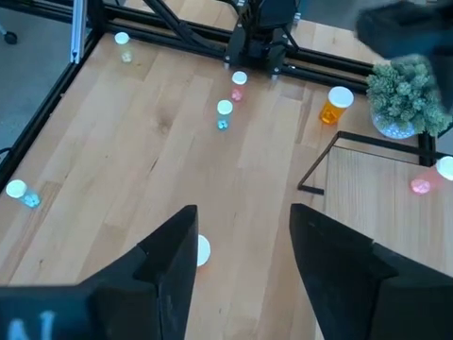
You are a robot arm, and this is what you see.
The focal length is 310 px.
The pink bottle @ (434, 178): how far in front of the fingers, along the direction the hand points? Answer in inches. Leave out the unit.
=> 9.4
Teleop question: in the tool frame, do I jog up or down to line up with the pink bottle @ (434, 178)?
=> down
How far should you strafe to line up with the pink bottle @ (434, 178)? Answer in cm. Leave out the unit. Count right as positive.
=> 25.0
